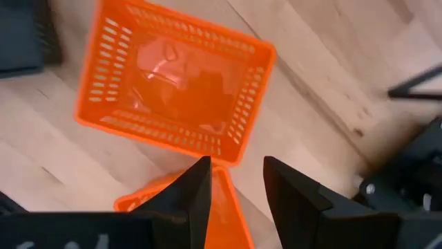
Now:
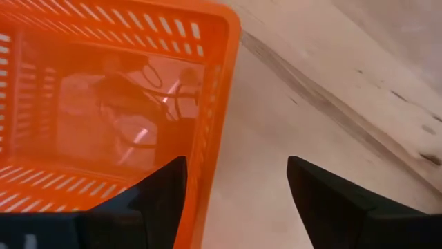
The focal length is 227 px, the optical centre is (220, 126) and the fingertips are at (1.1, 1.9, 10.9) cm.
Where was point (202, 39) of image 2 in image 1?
[254, 55]
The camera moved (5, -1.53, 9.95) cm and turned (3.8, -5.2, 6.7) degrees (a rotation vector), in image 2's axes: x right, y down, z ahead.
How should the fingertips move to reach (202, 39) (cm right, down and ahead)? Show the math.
Match in image 1: (254, 55)
Lens distortion: small
Without the rotation = (254, 55) rotated by (-3.8, 5.2, -6.7) degrees = (267, 66)
Shift in x = 267 − 202 = 65 px
Pixels from centre = 267 − 220 = 47 px
Depth = (focal length × move right − pixels from centre × move ahead) ÷ shift = (227 × 5 − 47 × 9.95) ÷ 65 = (1135 − 467.65) ÷ 65 = 667.35 ÷ 65 = 10.3 cm
Right of the camera = (x − centre x) × depth ÷ focal length = (202 − 220) × 10.3 ÷ 227 = -0.8 cm
Down from the camera = (y − centre y) × depth ÷ focal length = (39 − 126) × 10.3 ÷ 227 = -3.9 cm
Offset = (right, down, depth) − fingertips = (-0.8, -3.9, 10.3) − (1.1, 1.9, 10.9) = (-1.9, -5.8, -0.6) cm
If I closed now, would that point be between the fingertips? no
